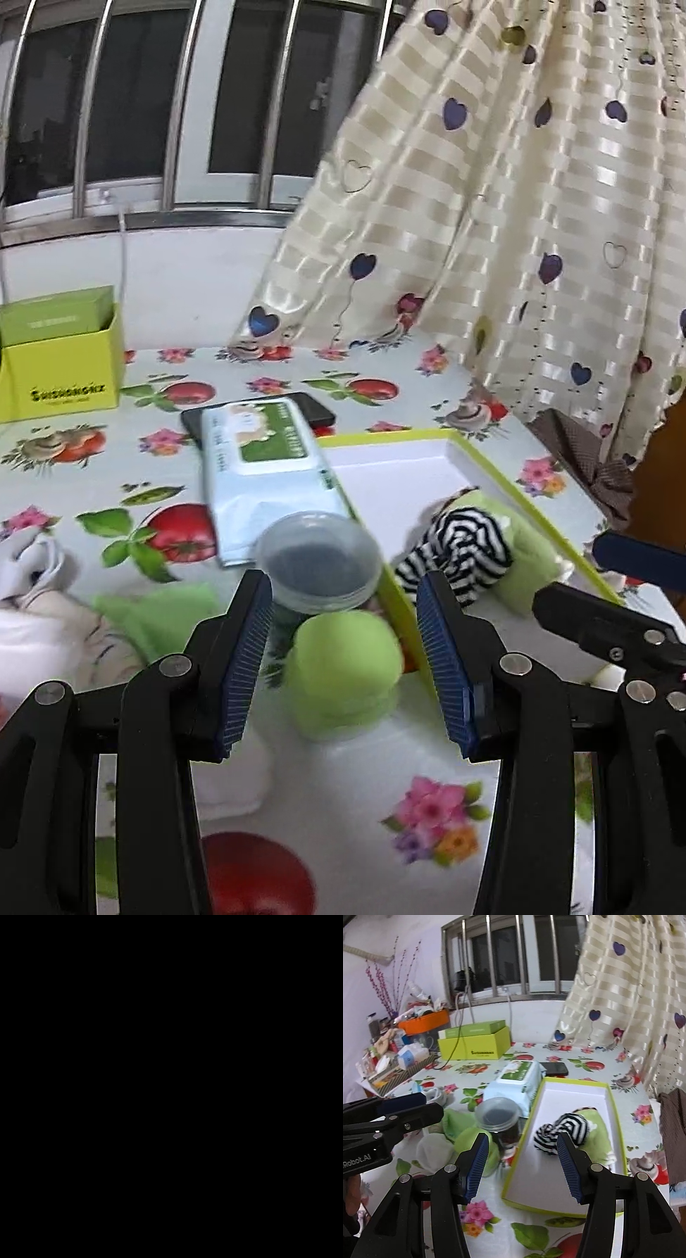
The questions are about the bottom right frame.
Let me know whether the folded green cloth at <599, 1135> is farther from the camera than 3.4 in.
Yes
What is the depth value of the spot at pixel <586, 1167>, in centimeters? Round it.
Its depth is about 7 cm.
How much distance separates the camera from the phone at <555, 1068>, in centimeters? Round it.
Maybe 47 cm.
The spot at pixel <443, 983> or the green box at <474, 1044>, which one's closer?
I'd say the green box at <474, 1044>.
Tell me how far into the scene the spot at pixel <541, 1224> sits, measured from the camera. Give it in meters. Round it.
Estimated at 0.14 m.
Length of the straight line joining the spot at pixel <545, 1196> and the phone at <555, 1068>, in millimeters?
Roughly 364 mm in a straight line.
